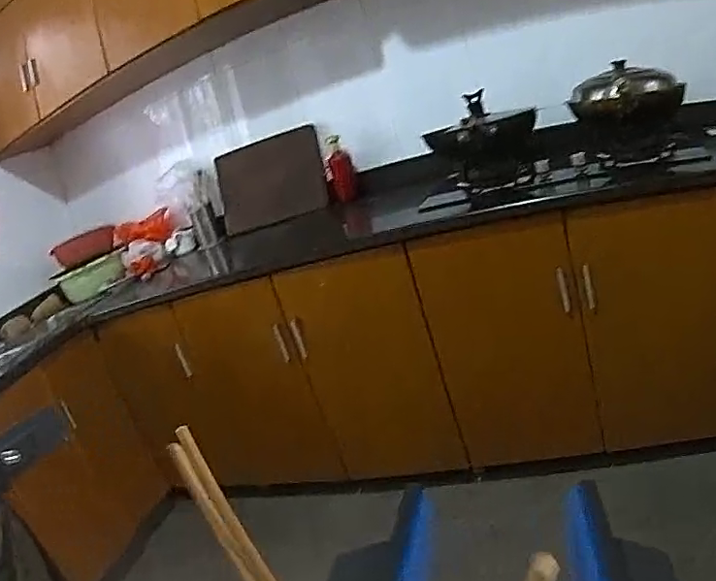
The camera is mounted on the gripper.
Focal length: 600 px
the spot at (560, 309) distance from lens:
1.4 meters
more remote of the spot at (91, 175) and the spot at (399, 196):
the spot at (91, 175)
the spot at (635, 350) distance to camera:
1.3 meters
